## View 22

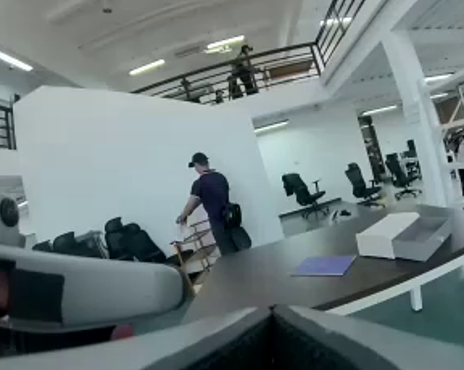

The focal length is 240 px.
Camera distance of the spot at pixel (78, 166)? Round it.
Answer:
330 centimeters.
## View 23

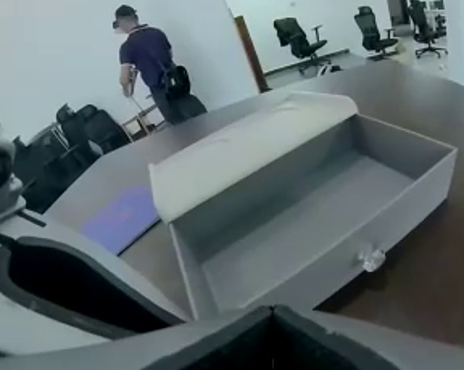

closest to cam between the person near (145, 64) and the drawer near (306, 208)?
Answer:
The drawer.
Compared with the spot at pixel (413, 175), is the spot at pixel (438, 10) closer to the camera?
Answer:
No.
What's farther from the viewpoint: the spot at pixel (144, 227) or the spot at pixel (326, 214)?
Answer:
The spot at pixel (144, 227).
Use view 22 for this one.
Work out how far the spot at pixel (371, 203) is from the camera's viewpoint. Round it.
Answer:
529 centimeters.
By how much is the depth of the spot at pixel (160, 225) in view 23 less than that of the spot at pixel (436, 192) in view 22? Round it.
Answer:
182 centimeters.
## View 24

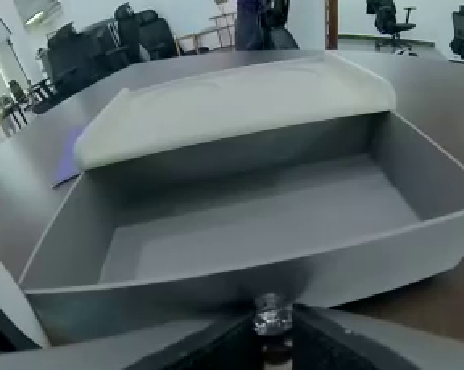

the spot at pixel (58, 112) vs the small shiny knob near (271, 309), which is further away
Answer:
The spot at pixel (58, 112).
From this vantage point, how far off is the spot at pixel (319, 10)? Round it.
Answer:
200 centimeters.
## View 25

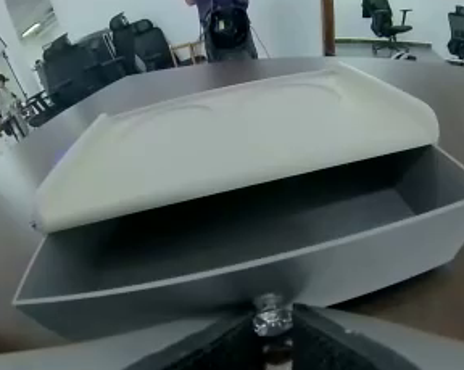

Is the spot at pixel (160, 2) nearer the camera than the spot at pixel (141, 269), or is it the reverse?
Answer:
The spot at pixel (141, 269).
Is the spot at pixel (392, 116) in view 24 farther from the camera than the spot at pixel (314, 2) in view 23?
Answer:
No.
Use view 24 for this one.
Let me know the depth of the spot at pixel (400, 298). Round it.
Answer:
12 centimeters.
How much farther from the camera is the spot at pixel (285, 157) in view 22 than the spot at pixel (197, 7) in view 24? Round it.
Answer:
333 centimeters.
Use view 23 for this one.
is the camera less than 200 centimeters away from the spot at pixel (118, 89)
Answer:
No.
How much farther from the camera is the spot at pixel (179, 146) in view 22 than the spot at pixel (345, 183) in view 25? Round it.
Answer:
326 centimeters.
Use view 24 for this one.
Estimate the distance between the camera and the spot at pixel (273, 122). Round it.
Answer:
16 centimeters.
